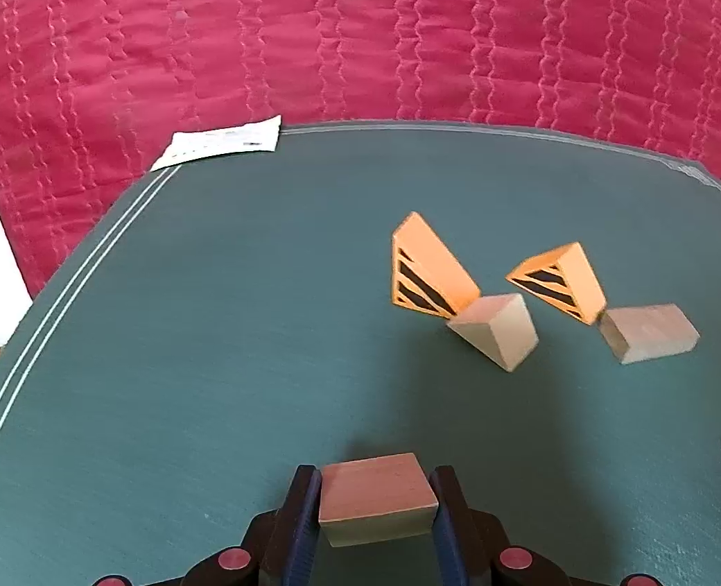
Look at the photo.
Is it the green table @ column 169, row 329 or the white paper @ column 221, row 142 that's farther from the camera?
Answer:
white paper
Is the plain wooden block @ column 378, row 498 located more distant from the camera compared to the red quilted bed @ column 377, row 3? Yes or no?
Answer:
No
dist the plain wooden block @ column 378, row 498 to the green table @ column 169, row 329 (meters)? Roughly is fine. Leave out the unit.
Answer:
0.17
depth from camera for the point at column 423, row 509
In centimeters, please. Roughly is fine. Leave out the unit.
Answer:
10
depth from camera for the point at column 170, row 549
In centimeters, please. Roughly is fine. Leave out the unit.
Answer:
13
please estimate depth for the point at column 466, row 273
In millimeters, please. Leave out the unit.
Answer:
230
